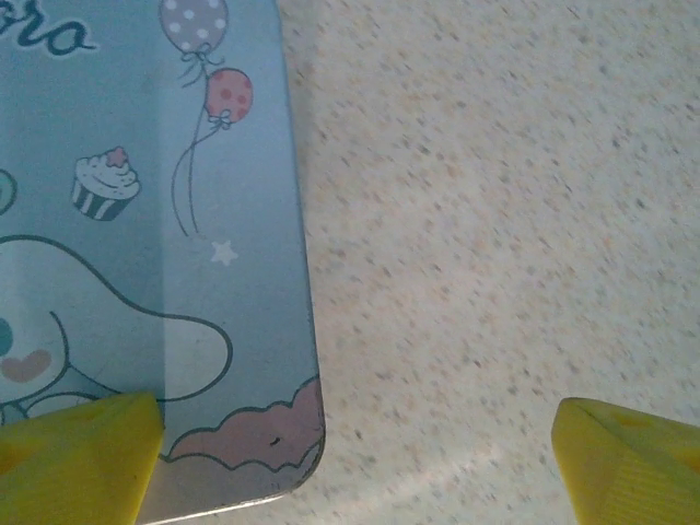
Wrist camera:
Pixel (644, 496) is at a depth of 0.07m.
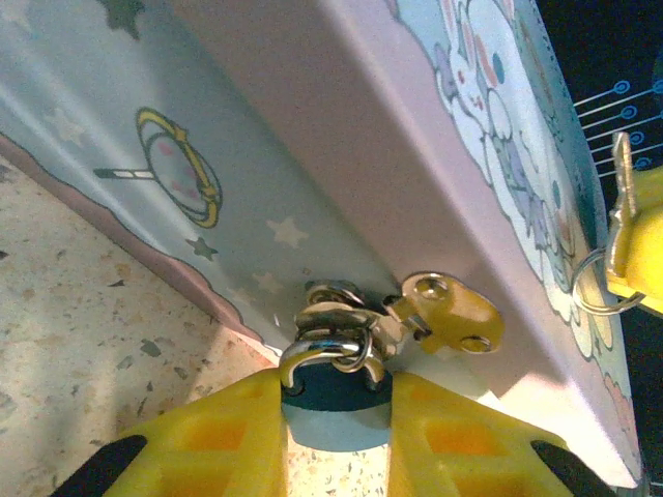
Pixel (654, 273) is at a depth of 0.07m.
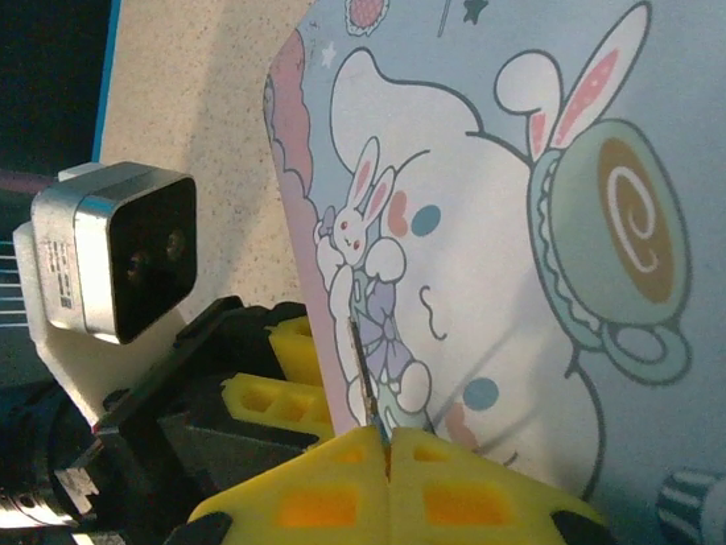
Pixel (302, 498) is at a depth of 0.07m.
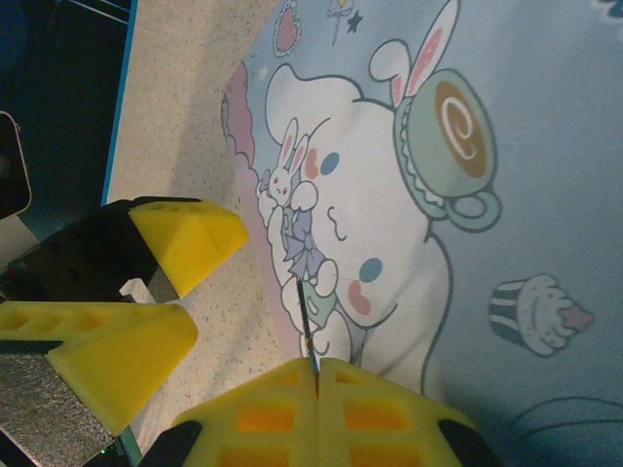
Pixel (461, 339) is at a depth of 0.08m.
